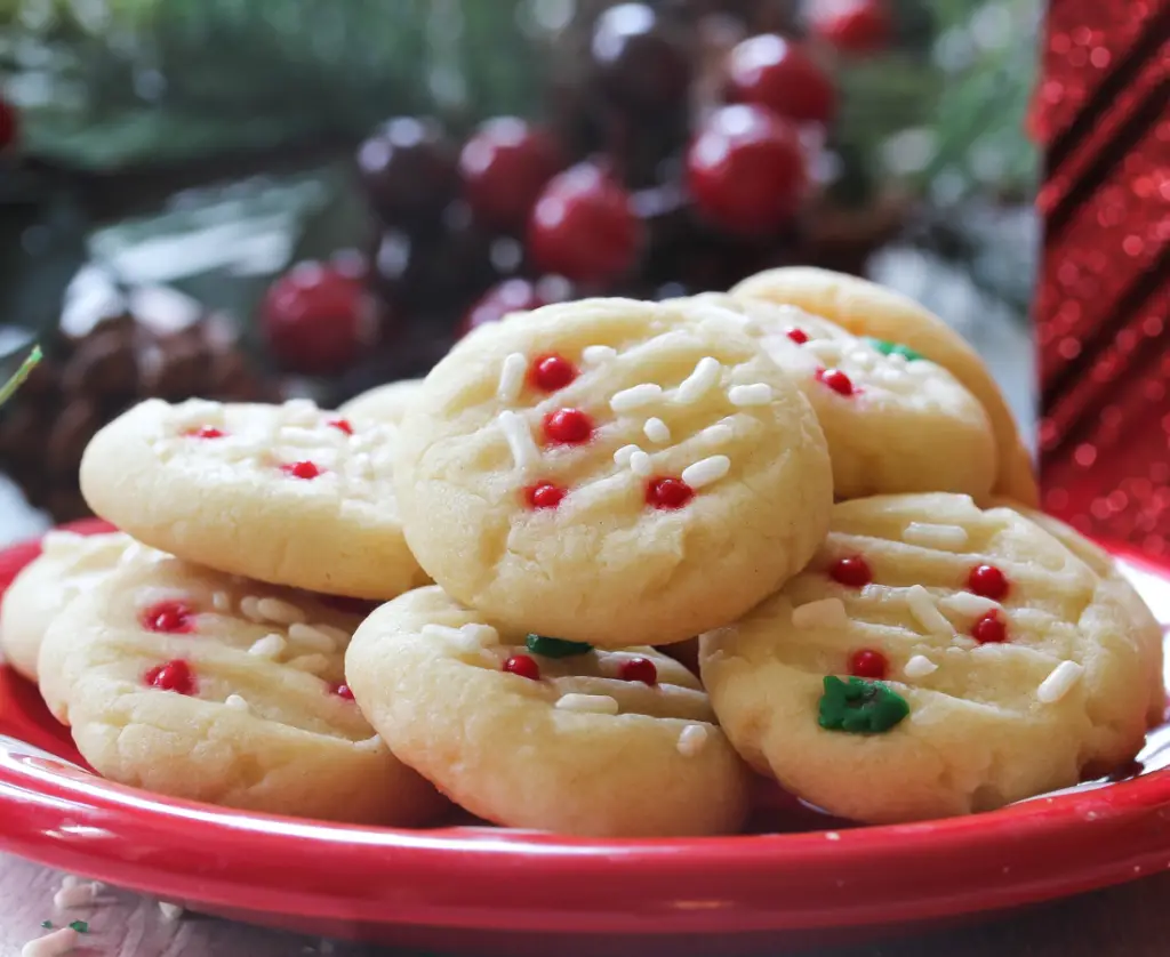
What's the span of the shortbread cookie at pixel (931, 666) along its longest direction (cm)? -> 4.5 cm or so.
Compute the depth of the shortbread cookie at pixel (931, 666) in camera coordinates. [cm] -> Roughly 19.8 cm from the viewpoint.
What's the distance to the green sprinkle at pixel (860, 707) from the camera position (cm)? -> I'd estimate 19.3 cm.
